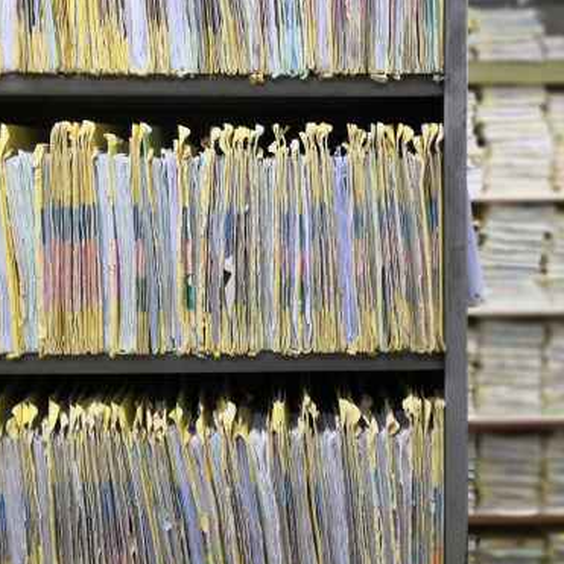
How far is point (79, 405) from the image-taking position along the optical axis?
1.54 m

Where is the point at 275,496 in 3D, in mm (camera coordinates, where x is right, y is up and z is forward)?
(-8, -332, 1498)

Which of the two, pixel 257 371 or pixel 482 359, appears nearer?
pixel 257 371

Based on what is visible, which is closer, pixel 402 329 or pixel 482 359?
pixel 402 329

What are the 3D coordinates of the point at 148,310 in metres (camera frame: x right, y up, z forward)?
(-0.21, -0.04, 1.48)

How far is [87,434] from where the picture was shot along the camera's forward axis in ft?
4.89

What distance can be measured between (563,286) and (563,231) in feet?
0.72

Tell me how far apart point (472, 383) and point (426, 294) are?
7.83 ft

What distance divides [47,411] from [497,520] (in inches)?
103

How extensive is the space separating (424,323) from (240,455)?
0.35m

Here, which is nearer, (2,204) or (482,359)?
(2,204)

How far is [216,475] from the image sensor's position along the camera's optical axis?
1492mm

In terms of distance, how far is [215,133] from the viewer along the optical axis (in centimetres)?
145

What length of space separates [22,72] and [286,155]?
1.41 feet

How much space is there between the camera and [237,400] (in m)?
1.63

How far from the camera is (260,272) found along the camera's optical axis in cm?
147

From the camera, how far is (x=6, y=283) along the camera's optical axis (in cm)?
148

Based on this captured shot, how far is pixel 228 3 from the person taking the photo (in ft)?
4.70

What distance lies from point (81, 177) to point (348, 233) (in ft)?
1.38

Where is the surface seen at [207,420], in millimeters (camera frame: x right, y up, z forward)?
(-118, -219, 1528)

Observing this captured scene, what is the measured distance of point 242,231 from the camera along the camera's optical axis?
146cm
